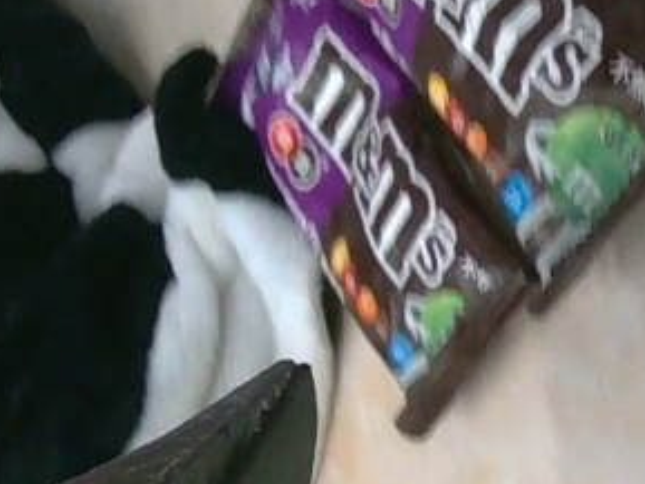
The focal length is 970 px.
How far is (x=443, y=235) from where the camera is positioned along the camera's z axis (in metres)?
0.202

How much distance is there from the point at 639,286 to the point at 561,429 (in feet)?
0.135

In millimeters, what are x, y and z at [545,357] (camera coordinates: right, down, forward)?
(48, 25, 202)

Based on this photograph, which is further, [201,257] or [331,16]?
[201,257]

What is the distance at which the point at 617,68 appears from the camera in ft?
0.509

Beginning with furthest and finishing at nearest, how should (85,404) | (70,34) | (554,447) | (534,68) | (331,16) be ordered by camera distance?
(70,34), (85,404), (331,16), (554,447), (534,68)

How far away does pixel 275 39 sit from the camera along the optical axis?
0.825 feet

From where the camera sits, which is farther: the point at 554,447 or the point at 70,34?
the point at 70,34

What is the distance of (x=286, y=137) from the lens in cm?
25.3

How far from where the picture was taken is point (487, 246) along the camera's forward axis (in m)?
0.192

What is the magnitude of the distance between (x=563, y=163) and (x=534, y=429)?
6.9cm

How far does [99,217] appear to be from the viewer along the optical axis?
304mm

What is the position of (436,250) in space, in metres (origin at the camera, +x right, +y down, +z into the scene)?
(0.025, 0.002, 0.205)

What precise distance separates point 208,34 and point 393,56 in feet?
0.453

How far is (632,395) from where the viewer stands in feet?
0.591

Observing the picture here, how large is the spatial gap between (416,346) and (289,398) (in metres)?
0.085

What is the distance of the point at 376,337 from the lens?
22.8 cm

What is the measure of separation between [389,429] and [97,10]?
0.836ft

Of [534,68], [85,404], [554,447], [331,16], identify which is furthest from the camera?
[85,404]

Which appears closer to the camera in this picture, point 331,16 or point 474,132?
point 474,132

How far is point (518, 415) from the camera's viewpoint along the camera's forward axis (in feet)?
0.698

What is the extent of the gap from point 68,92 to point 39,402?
13.7 cm

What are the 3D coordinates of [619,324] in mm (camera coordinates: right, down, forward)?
(58, 16, 182)
